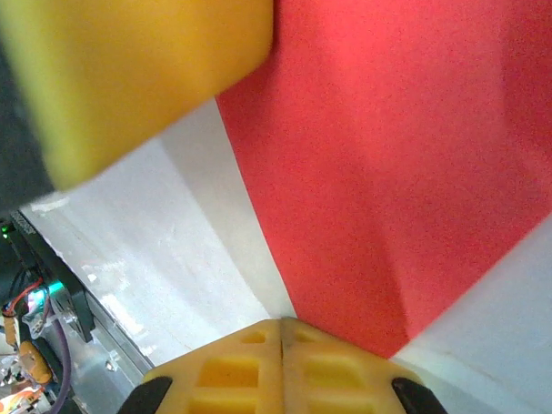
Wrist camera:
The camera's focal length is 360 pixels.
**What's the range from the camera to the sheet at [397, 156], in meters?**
Approximately 0.054 m

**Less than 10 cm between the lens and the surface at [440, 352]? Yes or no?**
Yes

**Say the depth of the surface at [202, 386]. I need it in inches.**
Approximately 2.5 in

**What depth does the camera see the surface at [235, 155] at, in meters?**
Approximately 0.080 m

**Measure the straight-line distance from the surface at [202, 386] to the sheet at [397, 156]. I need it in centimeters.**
Approximately 5.2 cm

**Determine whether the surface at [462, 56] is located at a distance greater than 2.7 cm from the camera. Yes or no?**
Yes

